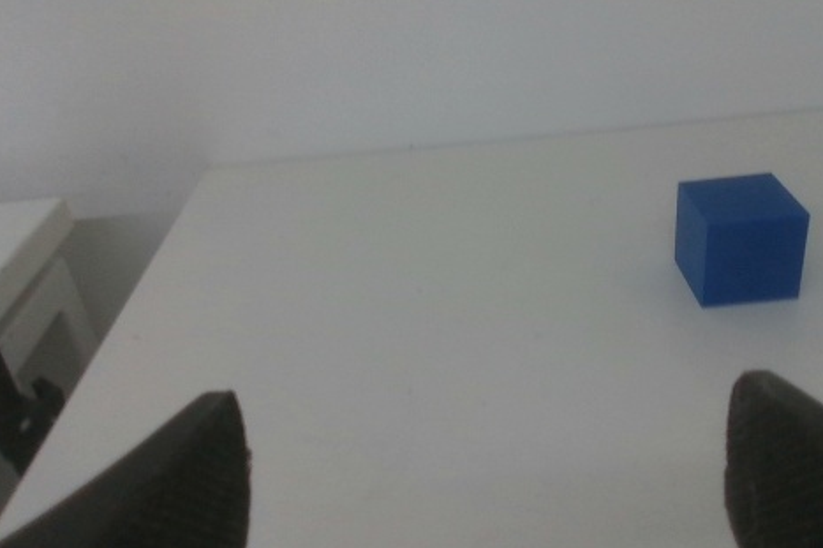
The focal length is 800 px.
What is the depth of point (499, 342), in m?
0.40
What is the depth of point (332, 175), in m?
0.60
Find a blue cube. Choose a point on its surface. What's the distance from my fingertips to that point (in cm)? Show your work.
Where the fingertips would meet: pixel (500, 432), depth: about 11.9 cm
Blue cube: pixel (742, 236), depth: about 38.2 cm
Ahead = object depth - fingertip depth = 38.2 - 11.9 = 26.3 cm
Right of the fingertips: about 12.4 cm
Down from the fingertips: about -3.0 cm
Total distance = sqrt(ahead^2 + right^2 + down^2) = sqrt(26.3^2 + 12.4^2 + (-3.0)^2) = 29.2 cm
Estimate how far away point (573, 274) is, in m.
0.45
